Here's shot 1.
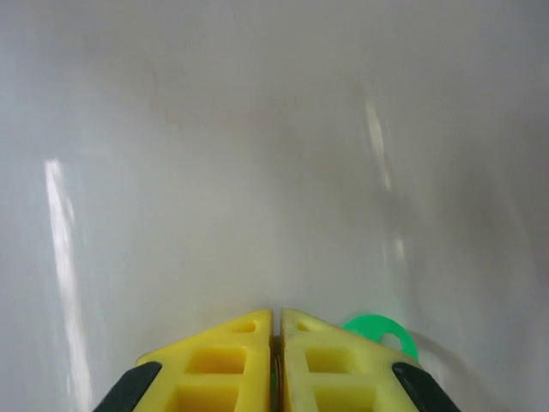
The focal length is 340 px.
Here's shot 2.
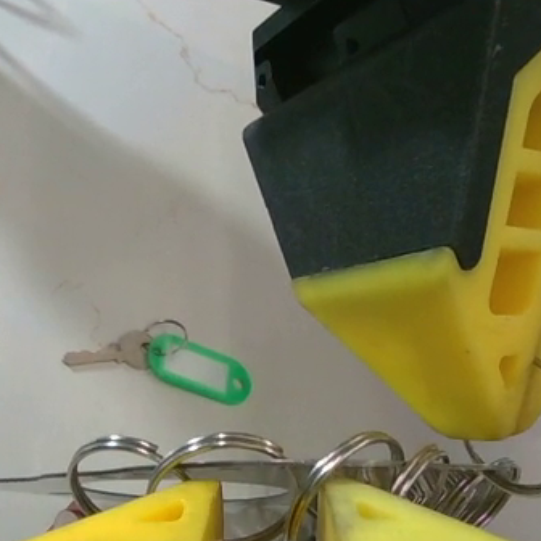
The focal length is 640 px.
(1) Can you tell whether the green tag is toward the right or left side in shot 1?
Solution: right
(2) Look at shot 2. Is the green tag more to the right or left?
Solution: left
